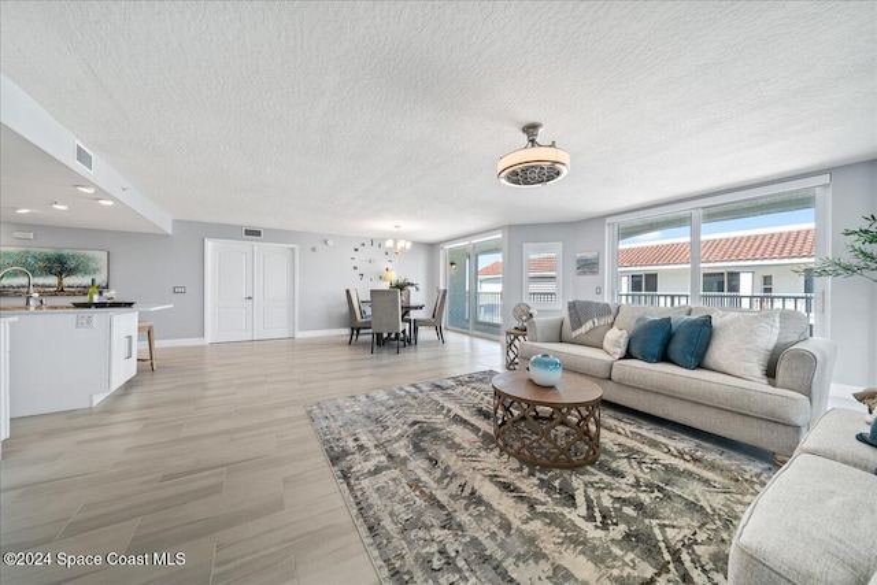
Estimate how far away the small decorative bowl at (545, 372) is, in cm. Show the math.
Opposite edges: (527, 369), (562, 369)
Real span ≈ 24.1 cm
Span in pixels = 562 - 527 = 35 px
Focal length ≈ 310 px
Depth = focal length × real span / span in pixels = 310 × 24.1 / 35 = 213.5 cm
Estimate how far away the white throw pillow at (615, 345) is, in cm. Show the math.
Opposite edges: (614, 326), (614, 360)
Real span ≈ 31.3 cm
Span in pixels = 360 - 326 = 34 px
Depth = focal length × real span / span in pixels = 310 × 31.3 / 34 = 285.4 cm
